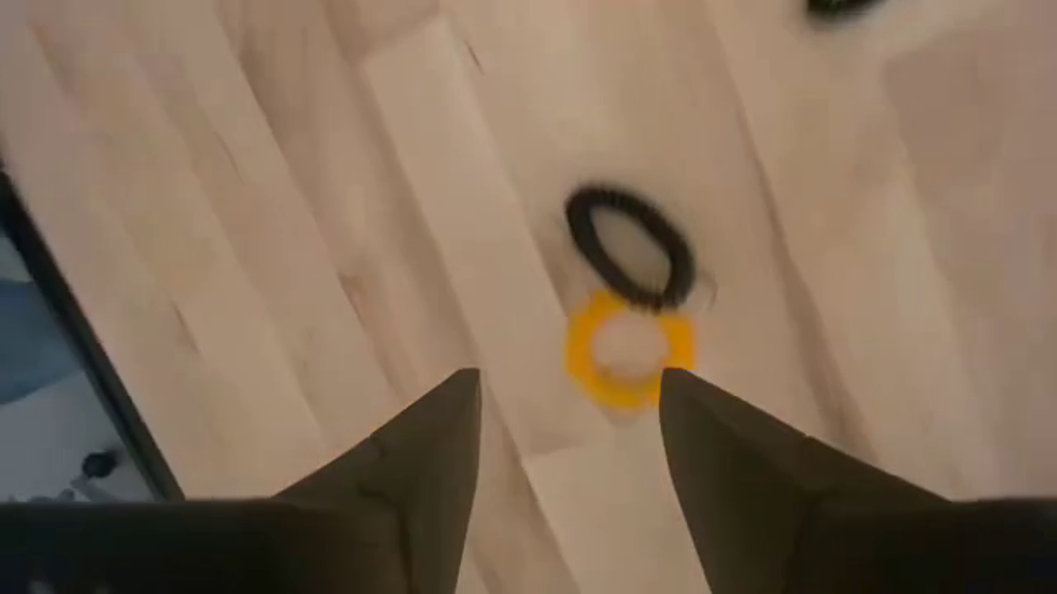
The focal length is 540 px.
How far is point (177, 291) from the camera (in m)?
0.265
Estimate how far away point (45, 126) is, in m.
0.257
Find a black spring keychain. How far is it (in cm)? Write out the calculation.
Location: (597, 197)
Opposite edges: (576, 191), (685, 299)
Size in the image = √((685 - 576)² + (299 - 191)²) = 153 px
True size ≈ 6.1 cm
Depth = focal length · true size / size in the image = 540 · 6.1 / 153 = 21.5 cm
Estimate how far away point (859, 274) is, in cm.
20.4
